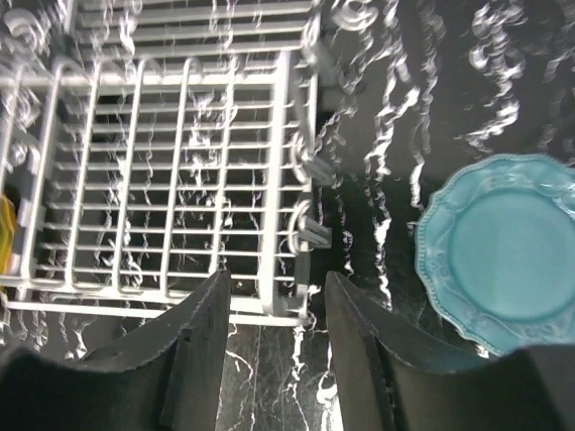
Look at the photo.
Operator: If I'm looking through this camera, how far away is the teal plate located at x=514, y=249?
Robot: 0.410 m
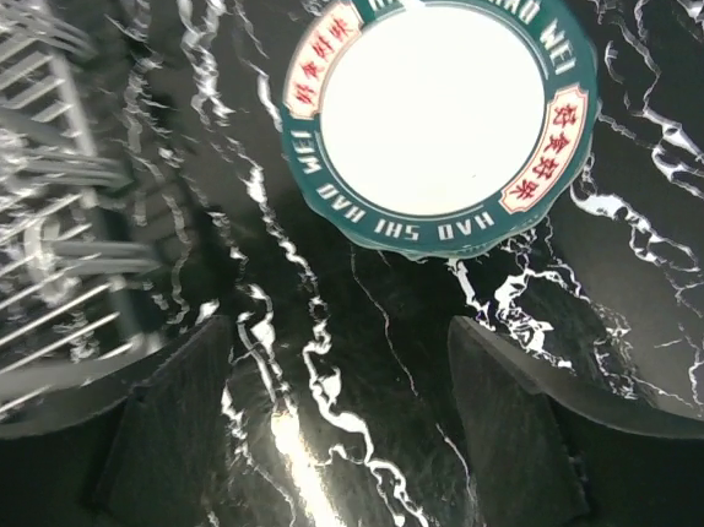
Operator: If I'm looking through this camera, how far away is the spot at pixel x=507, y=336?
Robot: 0.315 m
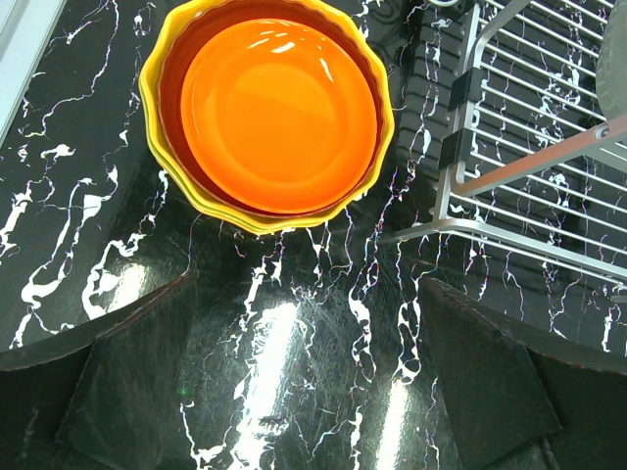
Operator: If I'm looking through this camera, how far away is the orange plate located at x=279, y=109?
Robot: 0.295 m
